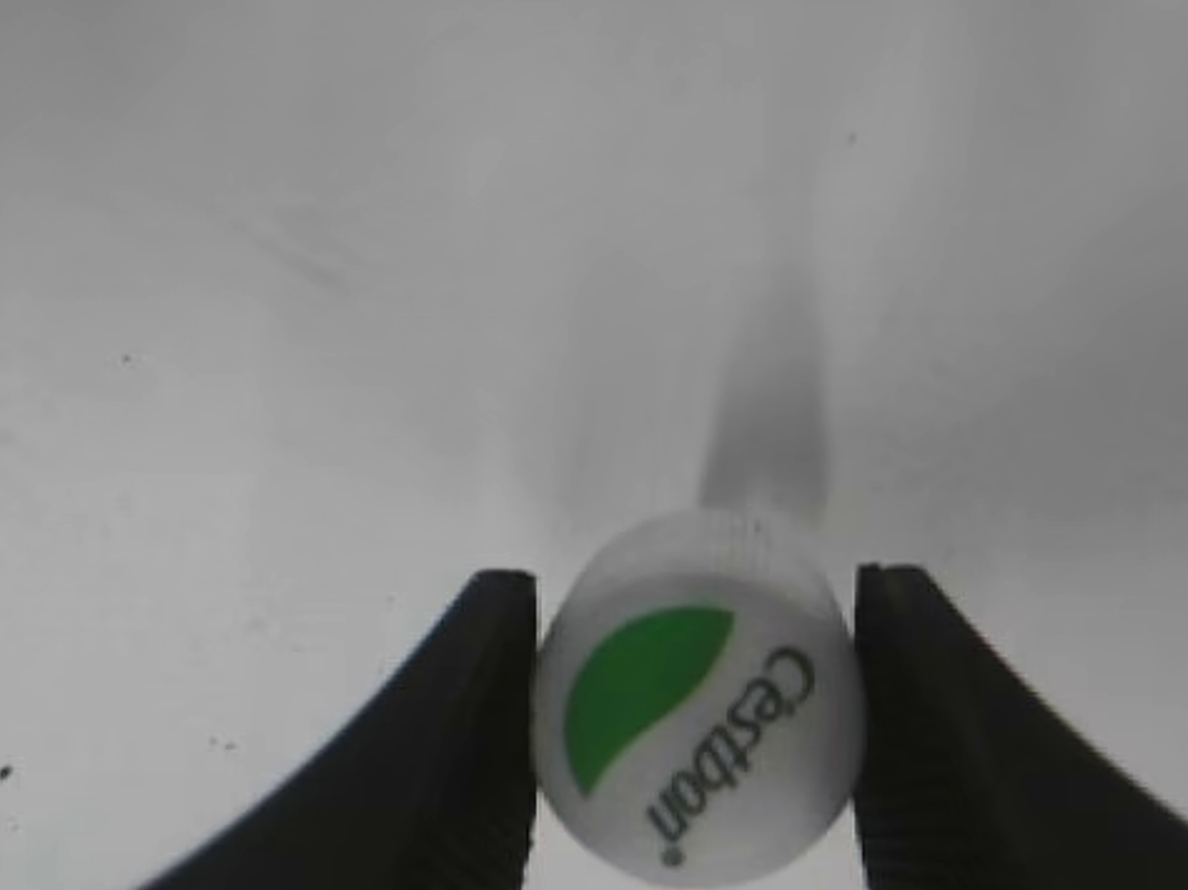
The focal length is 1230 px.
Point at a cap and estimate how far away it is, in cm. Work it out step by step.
Pixel: (695, 728)
Endpoints: (698, 510), (698, 888)
Size in the image = 888 - 510 = 378 px
Real size ≈ 3.4 cm
Depth = focal length × real size / size in the image = 1230 × 3.4 / 378 = 11.1 cm
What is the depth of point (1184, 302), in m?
0.127
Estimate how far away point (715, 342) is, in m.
0.132
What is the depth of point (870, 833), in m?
0.112
